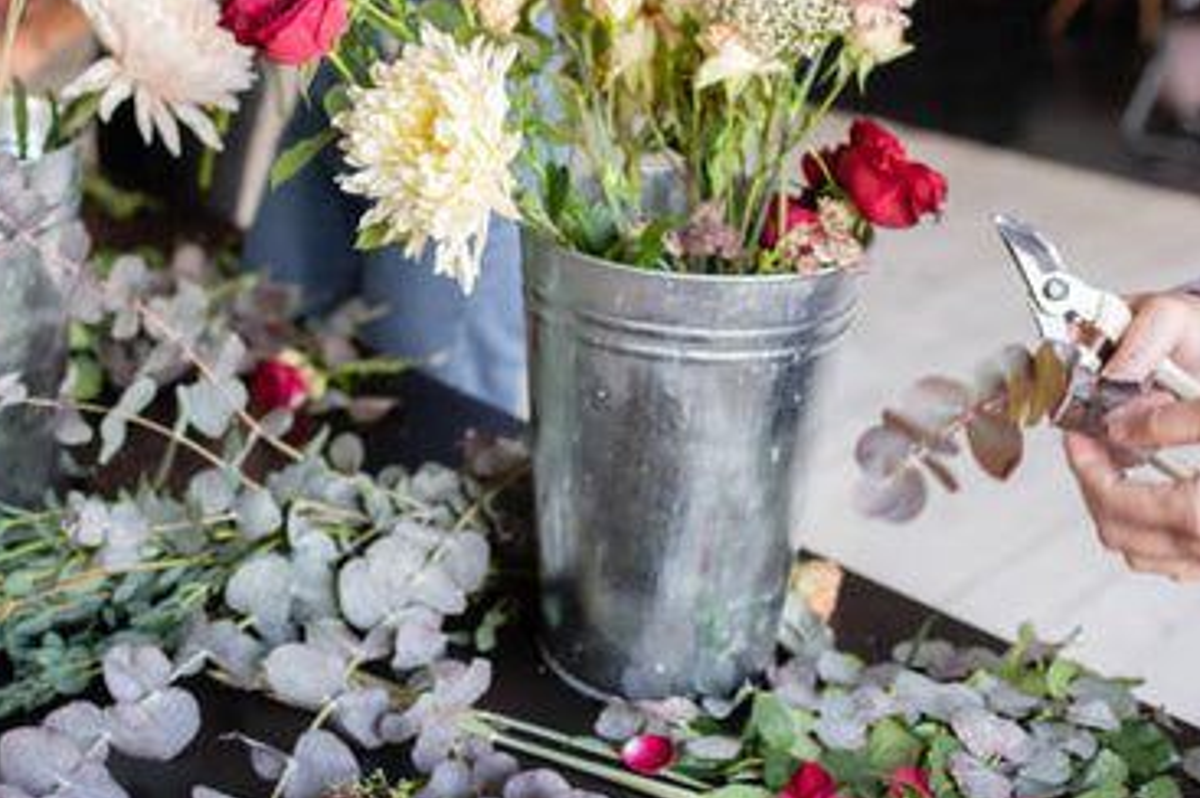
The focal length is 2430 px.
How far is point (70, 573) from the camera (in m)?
1.546
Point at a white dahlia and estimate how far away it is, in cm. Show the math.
Position in the image: (433, 148)
Edges: (436, 31), (436, 269)
Size in pixels = 269 - 31 = 238 px
Real size: about 13.4 cm
Distance = focal length * real size / size in pixels = 2430 * 13.4 / 238 = 136.8 cm
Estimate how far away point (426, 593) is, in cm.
151.9
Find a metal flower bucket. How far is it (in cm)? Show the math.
Position in the image: (668, 462)
Edges: (652, 694), (681, 276)
Size in pixels = sqrt((681 - 652)^2 + (694 - 276)^2) = 419 px
Real size: about 25.2 cm
Distance = focal length * real size / size in pixels = 2430 * 25.2 / 419 = 146.1 cm
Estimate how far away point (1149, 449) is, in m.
1.376
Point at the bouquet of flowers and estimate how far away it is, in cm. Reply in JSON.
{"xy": [583, 76], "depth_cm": 148.5}
